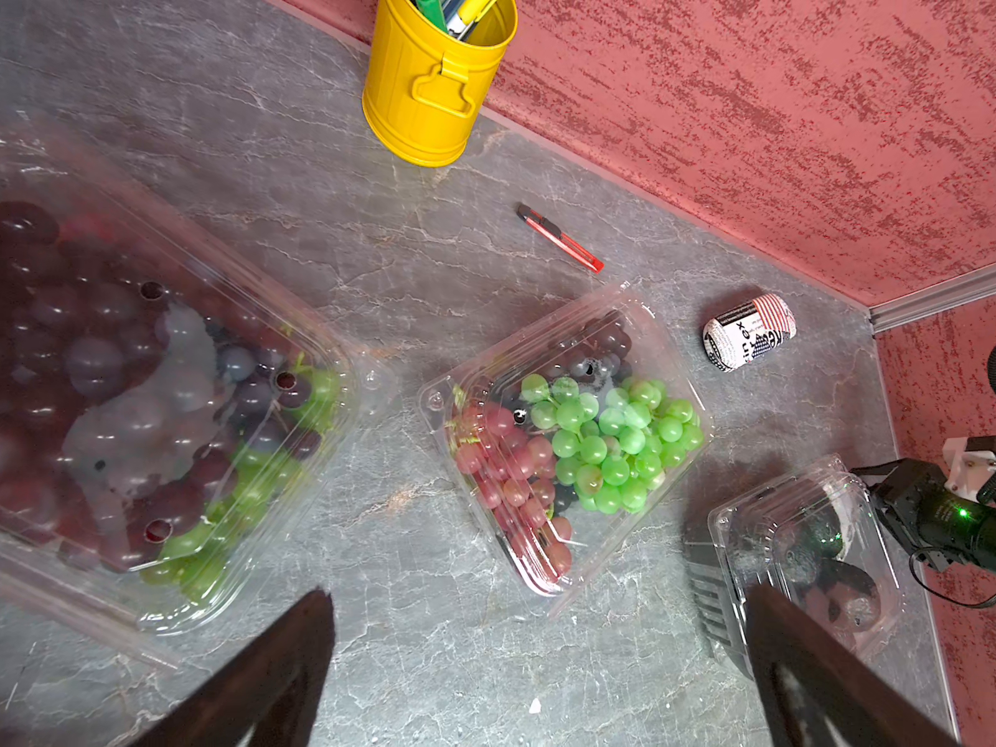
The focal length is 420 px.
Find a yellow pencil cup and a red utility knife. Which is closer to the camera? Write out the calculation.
Yellow pencil cup: pixel (430, 76), depth ≈ 28.5 cm
Red utility knife: pixel (530, 216), depth ≈ 39.9 cm
Comparison: 28.5 < 39.9
Closer: yellow pencil cup
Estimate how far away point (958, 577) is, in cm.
61.8
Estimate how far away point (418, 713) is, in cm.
26.3
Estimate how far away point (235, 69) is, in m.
0.311
